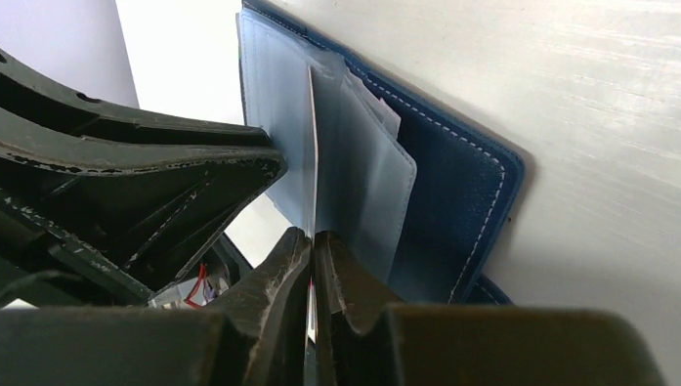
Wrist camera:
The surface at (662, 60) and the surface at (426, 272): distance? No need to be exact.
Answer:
9 cm.
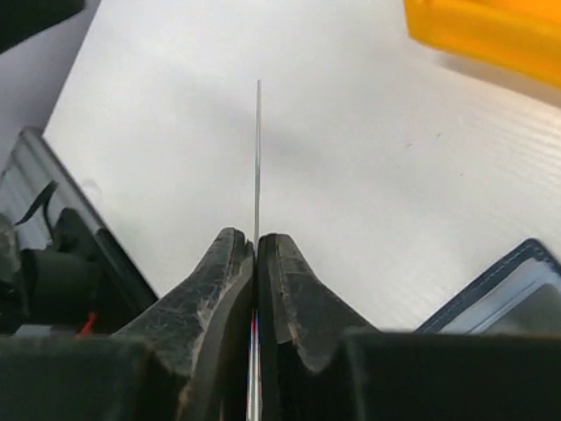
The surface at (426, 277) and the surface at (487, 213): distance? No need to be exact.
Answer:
4 cm.
